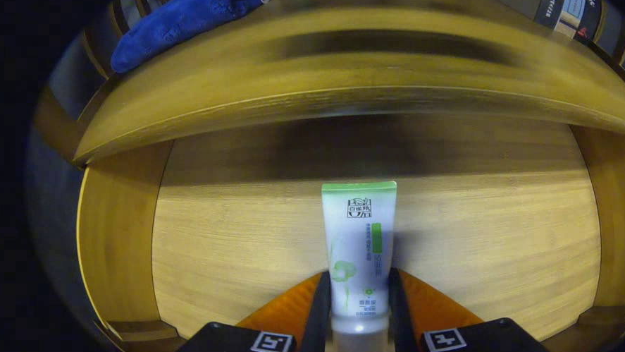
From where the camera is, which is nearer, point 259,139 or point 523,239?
point 523,239

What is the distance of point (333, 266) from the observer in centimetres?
12.4

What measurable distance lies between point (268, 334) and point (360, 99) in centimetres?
10.3

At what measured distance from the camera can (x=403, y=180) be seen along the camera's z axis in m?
0.17

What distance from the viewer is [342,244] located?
121 mm

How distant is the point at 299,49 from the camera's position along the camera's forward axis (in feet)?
0.28

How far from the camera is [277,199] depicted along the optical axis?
195 mm

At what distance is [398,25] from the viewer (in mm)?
82

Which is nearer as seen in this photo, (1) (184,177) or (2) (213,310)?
(2) (213,310)

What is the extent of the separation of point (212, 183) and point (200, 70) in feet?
0.48

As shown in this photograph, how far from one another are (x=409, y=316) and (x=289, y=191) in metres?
0.14

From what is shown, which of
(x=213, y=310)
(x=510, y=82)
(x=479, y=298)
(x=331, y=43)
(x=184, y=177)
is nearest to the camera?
(x=510, y=82)

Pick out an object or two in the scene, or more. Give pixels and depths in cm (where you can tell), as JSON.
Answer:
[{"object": "counter", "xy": [354, 63], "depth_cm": 7.3}, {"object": "white tube", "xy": [358, 254], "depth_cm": 11.9}, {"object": "open drawer", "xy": [480, 240], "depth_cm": 13.7}, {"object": "blue towel", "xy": [199, 10]}]

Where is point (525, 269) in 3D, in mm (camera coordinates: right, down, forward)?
(170, 90, 113)

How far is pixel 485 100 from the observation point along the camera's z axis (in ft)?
0.19

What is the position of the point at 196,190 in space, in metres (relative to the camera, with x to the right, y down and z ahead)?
(-0.124, 0.015, 0.224)

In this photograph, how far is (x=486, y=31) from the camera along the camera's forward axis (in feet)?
0.24

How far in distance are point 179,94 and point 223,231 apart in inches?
5.67
